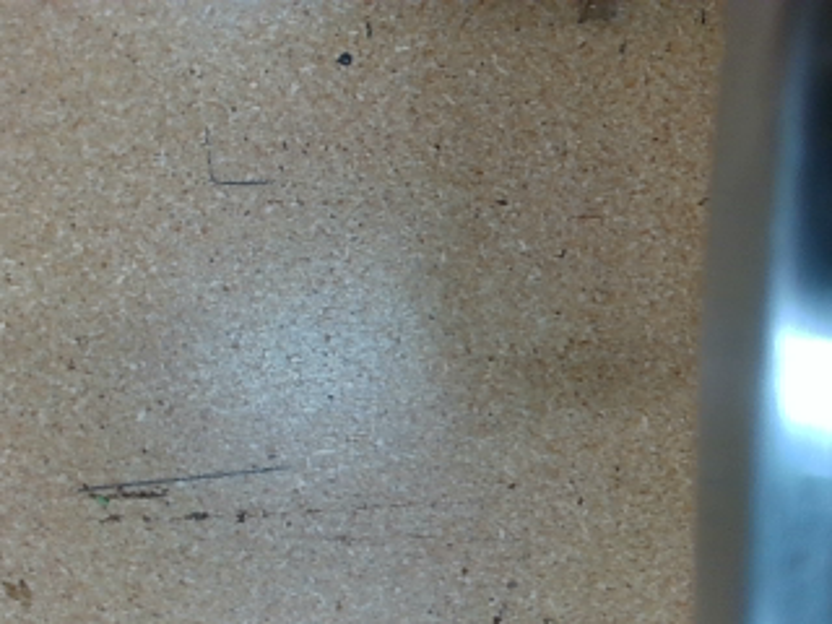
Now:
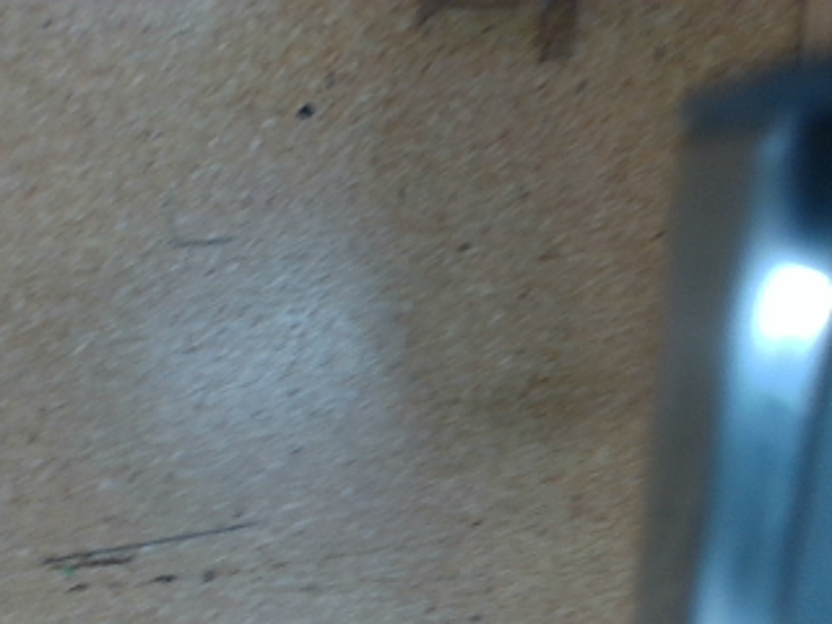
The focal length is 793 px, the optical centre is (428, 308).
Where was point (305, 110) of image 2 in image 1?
[344, 58]
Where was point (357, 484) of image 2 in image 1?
[385, 436]
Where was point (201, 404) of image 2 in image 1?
[235, 345]
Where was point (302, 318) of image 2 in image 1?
[337, 264]
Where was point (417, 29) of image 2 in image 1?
out of view
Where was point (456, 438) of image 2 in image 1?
[487, 396]
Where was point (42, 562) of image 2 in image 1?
[78, 490]
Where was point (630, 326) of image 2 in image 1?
[675, 290]
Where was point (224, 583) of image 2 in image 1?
[257, 525]
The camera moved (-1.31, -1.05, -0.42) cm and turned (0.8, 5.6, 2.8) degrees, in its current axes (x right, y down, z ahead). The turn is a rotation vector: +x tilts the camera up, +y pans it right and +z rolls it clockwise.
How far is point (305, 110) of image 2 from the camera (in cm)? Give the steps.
In image 1: (344, 58)
Lens distortion: small
Corrected for the turn = (344, 58) rotated by (-0.8, -5.6, -2.8) degrees = (253, 73)
Disparity in x = 253 - 305 = -52 px
Pixels from centre = 253 - 428 = -175 px
Depth = (focal length * move right - pixels from centre * move ahead) / disparity = (793 * (-1.31) - (-175) * (-0.42)) / (-52) = (-1038.83 - 73.5) / (-52) = -1112.33 / (-52) = 21.4 cm
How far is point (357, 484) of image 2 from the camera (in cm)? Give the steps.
In image 1: (385, 436)
Lens distortion: small
Corrected for the turn = (385, 436) rotated by (-0.8, -5.6, -2.8) degrees = (313, 453)
Disparity in x = 313 - 357 = -44 px
Pixels from centre = 313 - 428 = -115 px
Depth = (focal length * move right - pixels from centre * move ahead) / disparity = (793 * (-1.31) - (-115) * (-0.42)) / (-44) = (-1038.83 - 48.3) / (-44) = -1087.13 / (-44) = 24.7 cm
